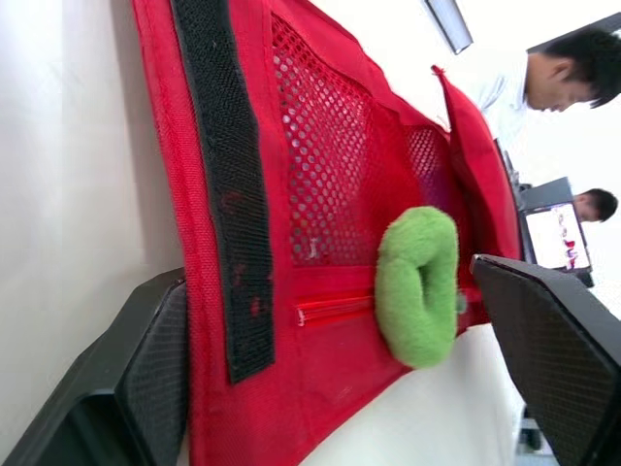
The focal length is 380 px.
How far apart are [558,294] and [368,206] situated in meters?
0.109

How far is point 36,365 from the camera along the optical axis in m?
0.070

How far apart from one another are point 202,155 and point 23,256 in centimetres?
4.1

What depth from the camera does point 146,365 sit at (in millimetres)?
65

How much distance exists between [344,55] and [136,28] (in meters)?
0.105

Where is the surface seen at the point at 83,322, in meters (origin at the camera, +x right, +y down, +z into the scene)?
(-0.046, 0.018, 0.076)

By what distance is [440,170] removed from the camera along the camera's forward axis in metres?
0.251

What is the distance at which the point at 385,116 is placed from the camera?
0.706 ft

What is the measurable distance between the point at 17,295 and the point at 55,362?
14 millimetres

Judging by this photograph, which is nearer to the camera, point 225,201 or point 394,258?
point 225,201

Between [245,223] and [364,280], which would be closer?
[245,223]

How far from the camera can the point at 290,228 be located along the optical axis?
0.410 ft

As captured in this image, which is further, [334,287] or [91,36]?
[334,287]

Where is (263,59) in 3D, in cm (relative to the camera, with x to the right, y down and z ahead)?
(-1.6, -5.7, 12.4)

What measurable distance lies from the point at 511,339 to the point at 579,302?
20mm

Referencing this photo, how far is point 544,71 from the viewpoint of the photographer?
0.959 m

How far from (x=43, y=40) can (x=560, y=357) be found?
124 millimetres

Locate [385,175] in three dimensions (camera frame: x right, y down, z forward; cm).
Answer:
(3.8, -3.1, 19.7)

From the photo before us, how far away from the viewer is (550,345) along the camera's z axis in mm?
69

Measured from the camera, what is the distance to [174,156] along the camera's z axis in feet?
0.295

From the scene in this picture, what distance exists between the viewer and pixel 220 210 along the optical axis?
0.089 m
